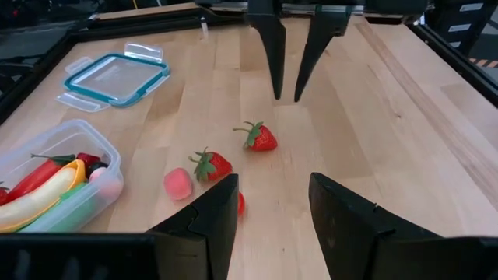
**Question:** State whether the yellow banana located at x=42, y=196 appears left or right of the gripper.
**Answer:** Left.

**Question:** how much further does the gripper need to advance to be level with the yellow banana located at x=42, y=196
Use cm.
**Answer:** Approximately 12.2 centimetres.

